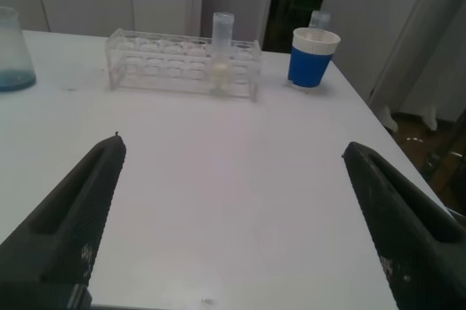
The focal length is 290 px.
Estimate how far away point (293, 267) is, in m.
0.251
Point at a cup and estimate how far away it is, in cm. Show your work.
Location: (316, 42)
Edge pixels: (310, 87), (318, 28)
Apparent size = sqrt((318 - 310)**2 + (87 - 28)**2) = 60 px
Physical size ~ 9.8 cm
Depth = focal length * physical size / apparent size = 290 * 9.8 / 60 = 47.4 cm
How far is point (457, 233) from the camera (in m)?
0.075
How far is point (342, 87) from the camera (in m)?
0.540
